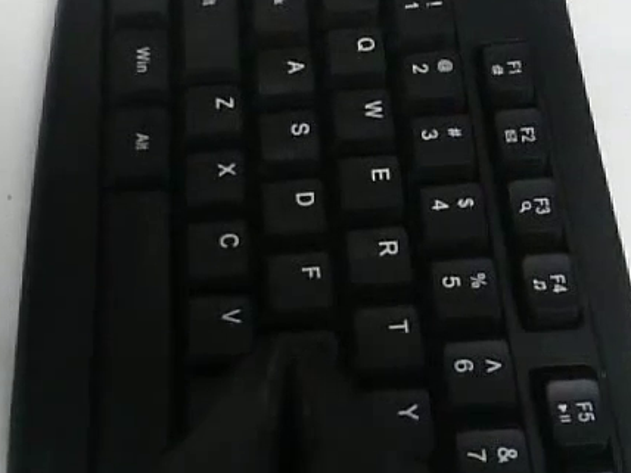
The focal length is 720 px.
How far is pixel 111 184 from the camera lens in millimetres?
183

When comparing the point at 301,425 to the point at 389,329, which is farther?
the point at 389,329

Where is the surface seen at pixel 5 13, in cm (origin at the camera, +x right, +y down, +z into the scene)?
(-9.6, -6.9, 22.0)

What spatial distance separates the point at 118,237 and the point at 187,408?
0.045 m

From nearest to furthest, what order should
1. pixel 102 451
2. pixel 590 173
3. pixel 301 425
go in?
pixel 301 425
pixel 102 451
pixel 590 173

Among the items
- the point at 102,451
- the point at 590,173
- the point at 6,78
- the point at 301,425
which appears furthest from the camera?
the point at 6,78

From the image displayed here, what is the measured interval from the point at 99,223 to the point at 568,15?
0.136 metres

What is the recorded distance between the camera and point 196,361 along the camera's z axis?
16.5 centimetres

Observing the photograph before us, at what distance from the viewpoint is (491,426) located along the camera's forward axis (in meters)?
0.161

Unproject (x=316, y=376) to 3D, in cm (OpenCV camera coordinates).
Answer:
(0.0, 2.0, 10.2)

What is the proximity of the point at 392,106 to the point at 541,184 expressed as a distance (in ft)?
0.138

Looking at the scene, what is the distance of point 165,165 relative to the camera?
182 millimetres

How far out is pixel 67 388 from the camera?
0.166 metres

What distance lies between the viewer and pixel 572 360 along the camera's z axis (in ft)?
0.549

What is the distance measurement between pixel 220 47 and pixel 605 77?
4.35 inches

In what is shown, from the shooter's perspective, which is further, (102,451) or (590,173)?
(590,173)

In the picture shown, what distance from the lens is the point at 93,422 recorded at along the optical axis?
0.163 metres

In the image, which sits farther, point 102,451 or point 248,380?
point 102,451

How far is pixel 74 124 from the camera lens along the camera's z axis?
0.190m

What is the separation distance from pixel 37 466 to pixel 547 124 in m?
0.146

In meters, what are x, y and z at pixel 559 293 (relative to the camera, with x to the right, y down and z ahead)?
(0.056, 0.013, 0.170)

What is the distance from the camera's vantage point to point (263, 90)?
18.8 centimetres
